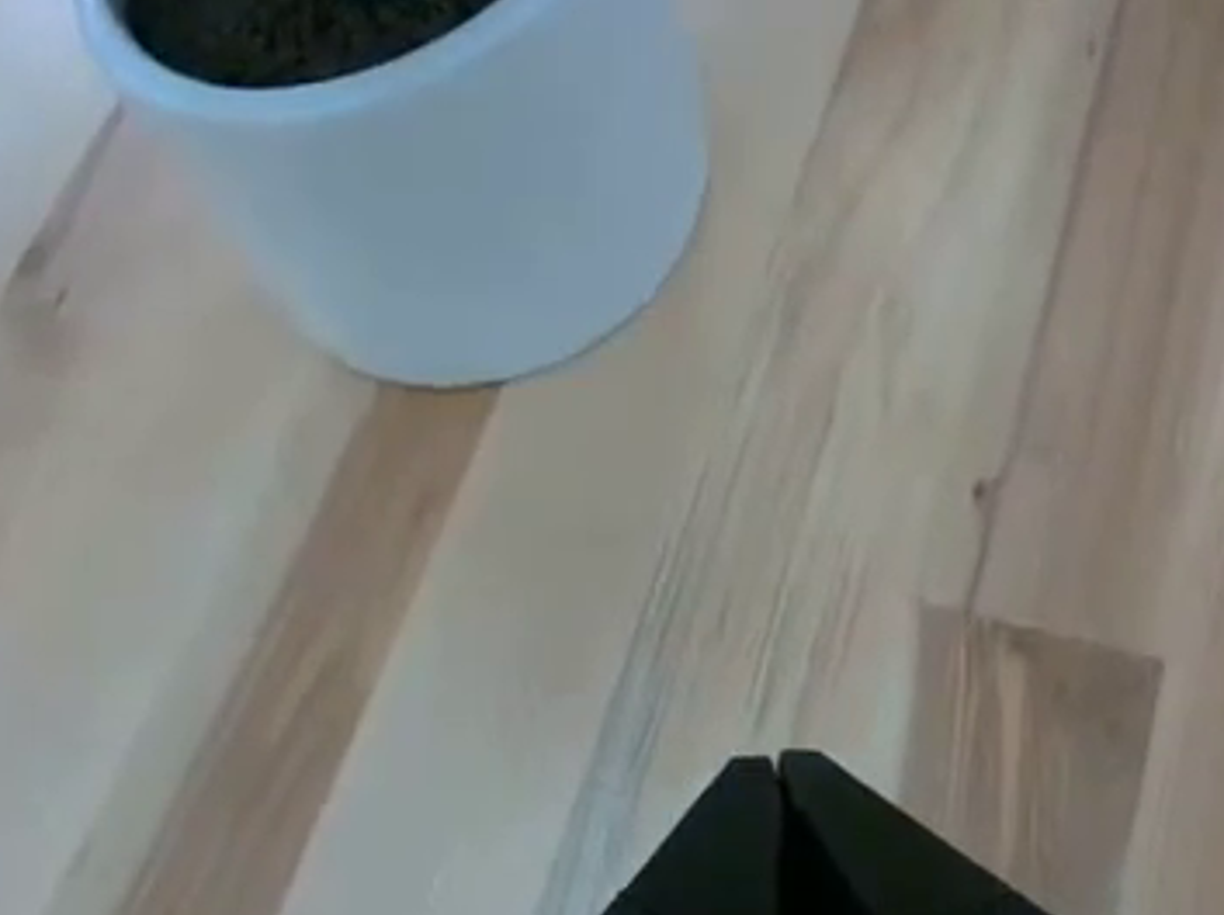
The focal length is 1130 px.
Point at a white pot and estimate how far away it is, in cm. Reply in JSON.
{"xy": [459, 192], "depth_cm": 18.1}
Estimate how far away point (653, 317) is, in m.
0.225
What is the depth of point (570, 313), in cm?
21.4
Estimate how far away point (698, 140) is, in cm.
22.5
